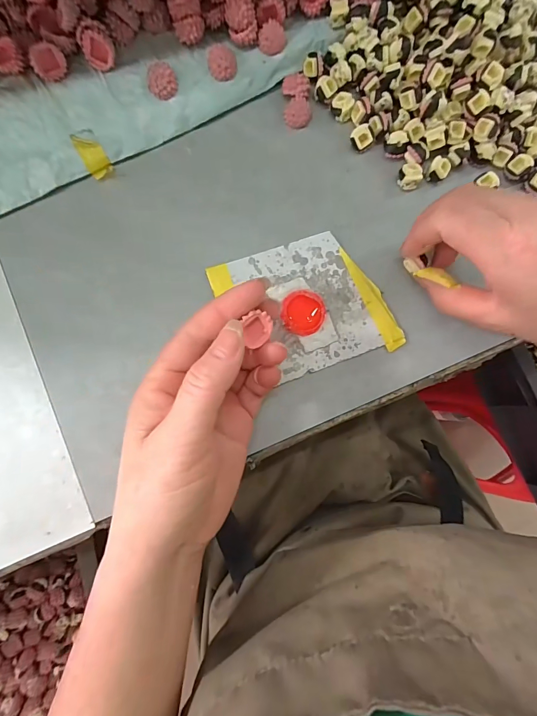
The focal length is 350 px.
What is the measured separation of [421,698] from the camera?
136 mm

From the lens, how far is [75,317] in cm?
22.7

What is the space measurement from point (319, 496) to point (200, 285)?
0.744 feet

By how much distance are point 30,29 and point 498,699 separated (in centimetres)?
43.3

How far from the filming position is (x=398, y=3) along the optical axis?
0.250 metres

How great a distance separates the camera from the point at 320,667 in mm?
174

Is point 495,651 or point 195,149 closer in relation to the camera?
point 495,651

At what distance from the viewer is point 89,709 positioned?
0.609ft

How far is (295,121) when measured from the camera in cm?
25.4

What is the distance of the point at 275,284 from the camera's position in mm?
242

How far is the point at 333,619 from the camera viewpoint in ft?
0.673

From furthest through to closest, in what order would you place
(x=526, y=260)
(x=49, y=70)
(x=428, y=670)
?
(x=49, y=70)
(x=526, y=260)
(x=428, y=670)

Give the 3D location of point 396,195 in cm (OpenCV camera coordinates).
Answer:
(9.4, -11.9, 25.9)

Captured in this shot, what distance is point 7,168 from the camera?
228 mm

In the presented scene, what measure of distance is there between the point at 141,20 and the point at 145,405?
0.262 m

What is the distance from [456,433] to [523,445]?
54.2 cm

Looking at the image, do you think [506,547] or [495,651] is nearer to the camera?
[495,651]

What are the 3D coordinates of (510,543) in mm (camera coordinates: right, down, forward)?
(149, 114, 217)

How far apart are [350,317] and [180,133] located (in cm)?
17.5

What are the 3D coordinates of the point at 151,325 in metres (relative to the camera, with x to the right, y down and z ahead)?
(-0.077, -0.021, 0.232)

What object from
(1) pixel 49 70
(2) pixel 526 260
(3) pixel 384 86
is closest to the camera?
(2) pixel 526 260

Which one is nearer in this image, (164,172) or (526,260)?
(526,260)

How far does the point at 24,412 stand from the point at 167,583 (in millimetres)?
135
